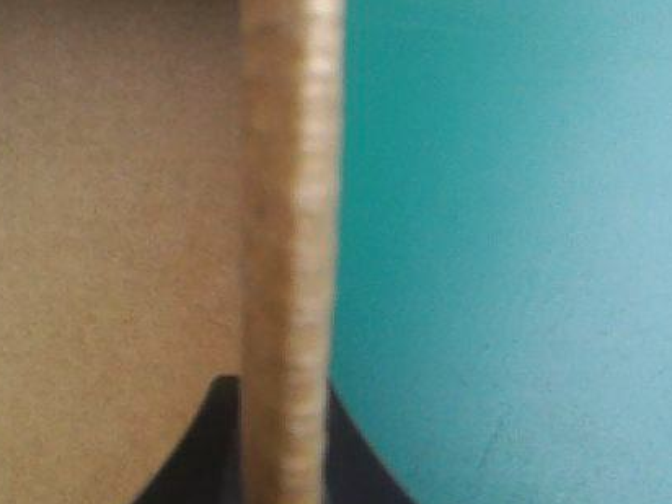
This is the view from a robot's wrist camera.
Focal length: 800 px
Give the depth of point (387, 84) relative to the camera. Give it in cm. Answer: approximately 52.0 centimetres
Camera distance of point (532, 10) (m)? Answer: approximately 0.520 metres
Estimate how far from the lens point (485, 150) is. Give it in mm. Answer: approximately 478 millimetres
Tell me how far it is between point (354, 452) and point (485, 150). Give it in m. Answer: approximately 0.399 metres
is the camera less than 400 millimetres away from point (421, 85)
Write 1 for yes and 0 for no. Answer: 0
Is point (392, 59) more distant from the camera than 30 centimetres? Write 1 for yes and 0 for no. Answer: 1
